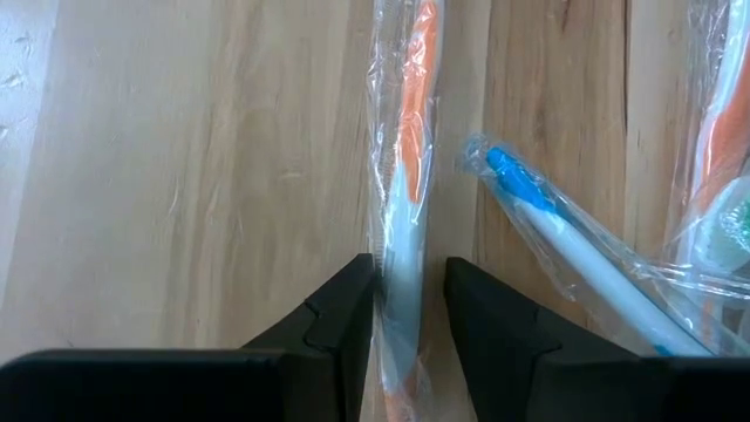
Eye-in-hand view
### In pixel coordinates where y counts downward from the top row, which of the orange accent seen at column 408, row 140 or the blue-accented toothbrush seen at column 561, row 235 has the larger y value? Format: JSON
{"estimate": "the blue-accented toothbrush"}

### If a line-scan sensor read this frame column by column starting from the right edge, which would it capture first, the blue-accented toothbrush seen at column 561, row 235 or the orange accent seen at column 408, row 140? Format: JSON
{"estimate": "the blue-accented toothbrush"}

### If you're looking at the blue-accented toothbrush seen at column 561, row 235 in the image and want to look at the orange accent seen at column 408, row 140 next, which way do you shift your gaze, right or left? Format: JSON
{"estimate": "left"}

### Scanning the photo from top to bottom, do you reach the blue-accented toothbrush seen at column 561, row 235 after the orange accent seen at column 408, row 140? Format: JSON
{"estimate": "yes"}

